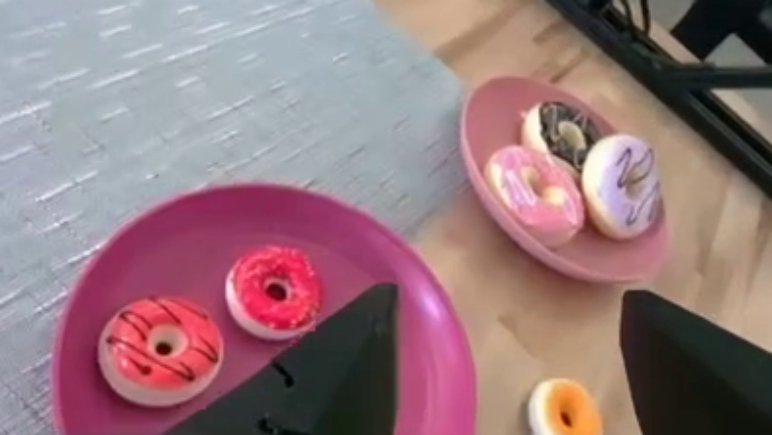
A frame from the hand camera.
If this photo were flipped horizontally, which side of the sprinkled donut @ <163, 351> would the orange mini donut @ <563, 412> appear on, left or right?
Answer:
left
Cropping steadily from the left border, which object starts losing pixels first: the sprinkled donut @ <163, 351> or the chocolate donut @ <559, 128>?
Answer:
the sprinkled donut
To retreat from the orange mini donut @ <563, 412>, should a gripper at the image's centre head left or right in the picture?
Answer:
left
If you kept only the pixel columns with index below width / 2, would the chocolate donut @ <559, 128> still be visible?
Answer:
no
